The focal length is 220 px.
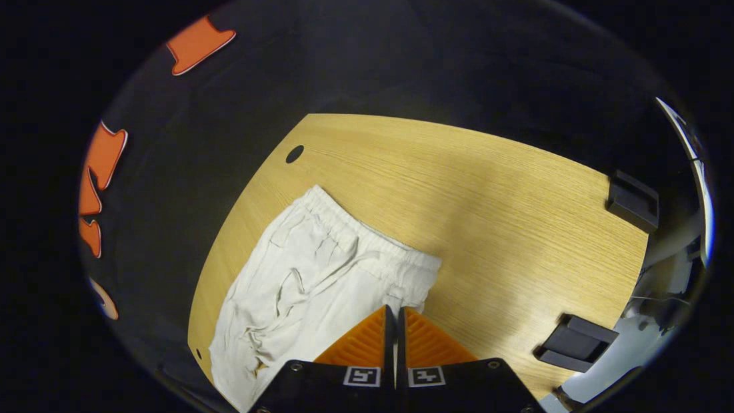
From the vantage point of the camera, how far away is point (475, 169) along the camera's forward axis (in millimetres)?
224

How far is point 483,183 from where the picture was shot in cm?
21.2

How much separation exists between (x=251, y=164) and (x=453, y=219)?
527 millimetres

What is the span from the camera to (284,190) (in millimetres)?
395

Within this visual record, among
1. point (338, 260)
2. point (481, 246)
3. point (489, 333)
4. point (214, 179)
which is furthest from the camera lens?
point (214, 179)

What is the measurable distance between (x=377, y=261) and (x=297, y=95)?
1.723ft

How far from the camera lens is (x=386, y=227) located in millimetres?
246

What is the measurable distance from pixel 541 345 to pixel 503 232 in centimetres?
13.8

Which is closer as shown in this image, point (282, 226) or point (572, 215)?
point (572, 215)

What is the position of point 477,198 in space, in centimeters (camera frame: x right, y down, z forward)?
(11.7, -1.1, 20.7)

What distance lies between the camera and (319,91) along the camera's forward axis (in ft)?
1.704

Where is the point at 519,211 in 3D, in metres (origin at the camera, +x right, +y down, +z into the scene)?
(0.153, 0.004, 0.176)

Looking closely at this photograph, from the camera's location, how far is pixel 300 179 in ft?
1.257

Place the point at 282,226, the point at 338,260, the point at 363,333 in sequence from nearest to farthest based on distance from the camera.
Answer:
the point at 363,333 < the point at 338,260 < the point at 282,226

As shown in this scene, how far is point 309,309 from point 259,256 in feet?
0.493

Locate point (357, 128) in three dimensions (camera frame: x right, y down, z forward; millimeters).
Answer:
(-21, -170, 387)

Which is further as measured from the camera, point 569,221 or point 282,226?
point 282,226

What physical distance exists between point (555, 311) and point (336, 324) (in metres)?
0.225

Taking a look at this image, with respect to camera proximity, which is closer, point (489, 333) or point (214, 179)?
point (489, 333)

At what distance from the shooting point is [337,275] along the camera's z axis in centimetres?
23.2

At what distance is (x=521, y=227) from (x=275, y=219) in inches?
13.64

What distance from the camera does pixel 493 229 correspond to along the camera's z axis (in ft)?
0.599

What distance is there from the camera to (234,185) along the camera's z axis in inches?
19.72
